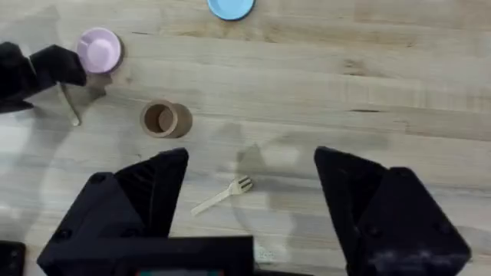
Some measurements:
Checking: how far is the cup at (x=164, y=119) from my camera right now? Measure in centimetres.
45.9 cm

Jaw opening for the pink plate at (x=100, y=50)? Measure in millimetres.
81 mm

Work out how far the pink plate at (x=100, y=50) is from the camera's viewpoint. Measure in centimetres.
48.3 cm

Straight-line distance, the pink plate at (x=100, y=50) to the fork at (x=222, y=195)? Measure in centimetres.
32.4 cm

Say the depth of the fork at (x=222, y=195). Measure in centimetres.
46.7 cm

